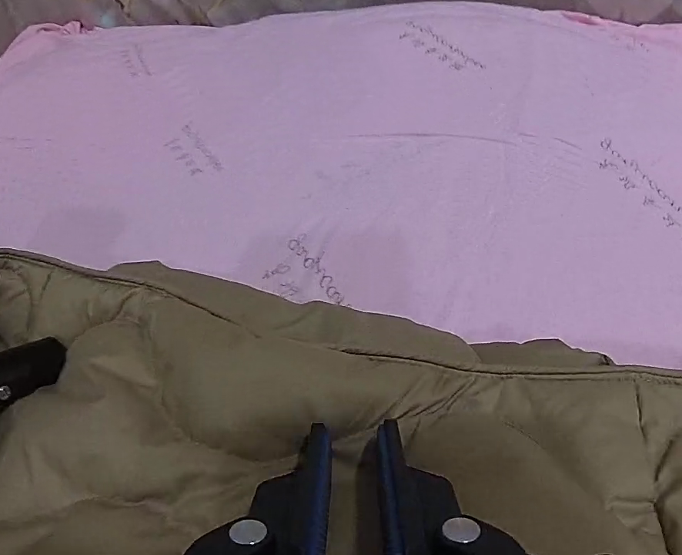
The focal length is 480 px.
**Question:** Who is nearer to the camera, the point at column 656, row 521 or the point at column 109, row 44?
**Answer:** the point at column 656, row 521

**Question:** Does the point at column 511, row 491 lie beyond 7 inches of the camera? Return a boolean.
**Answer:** false

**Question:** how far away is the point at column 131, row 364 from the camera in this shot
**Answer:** 5.9 inches

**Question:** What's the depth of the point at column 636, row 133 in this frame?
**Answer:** 11.5 inches

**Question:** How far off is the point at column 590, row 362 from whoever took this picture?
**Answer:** 5.9 inches

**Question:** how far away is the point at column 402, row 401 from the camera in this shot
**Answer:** 5.4 inches

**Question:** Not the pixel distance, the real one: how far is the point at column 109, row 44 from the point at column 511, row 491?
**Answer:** 26.0 inches

